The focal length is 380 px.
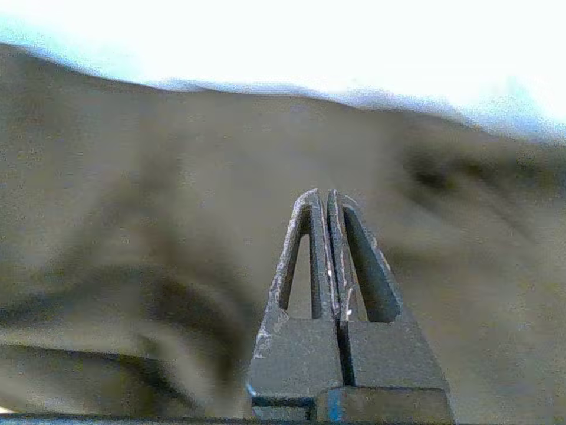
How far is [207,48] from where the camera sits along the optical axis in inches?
10.14

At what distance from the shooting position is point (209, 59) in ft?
0.841

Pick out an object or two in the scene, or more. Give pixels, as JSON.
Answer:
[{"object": "dark fabric", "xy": [148, 206]}]

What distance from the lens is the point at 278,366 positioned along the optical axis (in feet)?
0.238

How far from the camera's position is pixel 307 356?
74 mm
